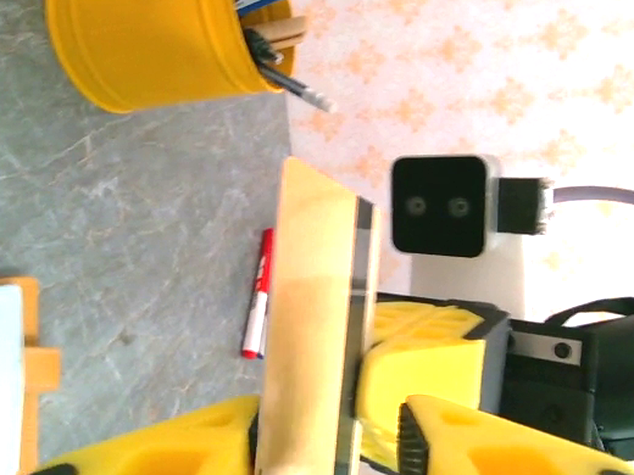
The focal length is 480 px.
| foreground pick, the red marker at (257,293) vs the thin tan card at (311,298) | The thin tan card |
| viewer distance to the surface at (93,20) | 26.3 centimeters |
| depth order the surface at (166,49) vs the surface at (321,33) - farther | The surface at (321,33) |
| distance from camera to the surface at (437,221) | 20.1 centimeters |
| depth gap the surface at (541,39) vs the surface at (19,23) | 31.6 centimeters |
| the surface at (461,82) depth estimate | 60.6 centimeters |
